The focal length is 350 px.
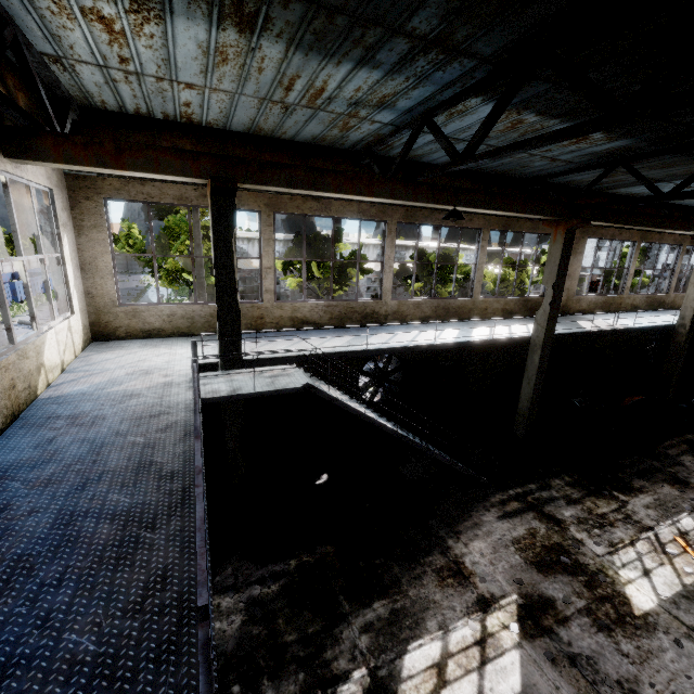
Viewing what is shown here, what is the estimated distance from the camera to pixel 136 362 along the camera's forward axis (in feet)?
25.2

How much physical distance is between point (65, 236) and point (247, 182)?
4505 mm

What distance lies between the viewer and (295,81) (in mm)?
6363

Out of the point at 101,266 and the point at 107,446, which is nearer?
the point at 107,446

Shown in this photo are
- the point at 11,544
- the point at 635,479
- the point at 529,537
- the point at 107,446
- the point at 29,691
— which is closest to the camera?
the point at 29,691

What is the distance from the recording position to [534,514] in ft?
30.7

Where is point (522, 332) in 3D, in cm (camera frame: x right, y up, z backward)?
(594, 50, -1177)

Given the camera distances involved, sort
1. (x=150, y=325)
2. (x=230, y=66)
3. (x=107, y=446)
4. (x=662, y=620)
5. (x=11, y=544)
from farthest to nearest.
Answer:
(x=150, y=325)
(x=662, y=620)
(x=230, y=66)
(x=107, y=446)
(x=11, y=544)

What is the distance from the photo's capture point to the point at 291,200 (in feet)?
32.9

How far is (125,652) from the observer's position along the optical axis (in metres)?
2.30

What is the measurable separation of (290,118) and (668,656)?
1302cm

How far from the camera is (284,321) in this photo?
1093 centimetres

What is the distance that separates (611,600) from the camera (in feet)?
23.3

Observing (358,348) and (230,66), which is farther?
(358,348)

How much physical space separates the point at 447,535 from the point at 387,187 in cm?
844

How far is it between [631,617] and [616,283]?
50.0m

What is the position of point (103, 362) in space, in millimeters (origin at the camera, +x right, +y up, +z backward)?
(-5327, -344, -7594)

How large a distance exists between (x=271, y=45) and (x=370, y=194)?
10.6ft

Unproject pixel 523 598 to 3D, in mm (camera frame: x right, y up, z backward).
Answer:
(3586, -5109, -7062)

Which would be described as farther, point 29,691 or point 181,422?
point 181,422

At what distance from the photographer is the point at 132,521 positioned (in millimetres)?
3369

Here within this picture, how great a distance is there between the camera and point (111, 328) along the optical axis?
9125 millimetres

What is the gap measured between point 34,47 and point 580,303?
19512 millimetres
